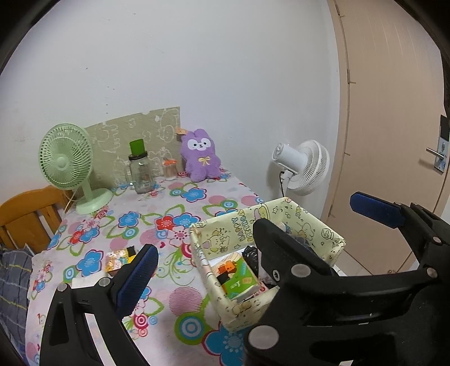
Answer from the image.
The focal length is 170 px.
Compared with 3 inches, is the purple plush rabbit narrower? Answer: nope
Imagine the robot picked up the pale yellow fabric bin at 221,235 and placed it at the purple plush rabbit. Would it have moved the object closer to the camera or farther from the camera? Answer: farther
If the robot picked up the purple plush rabbit and carried it over to the pale yellow fabric bin at 221,235, would it move up or down in the image? Answer: down
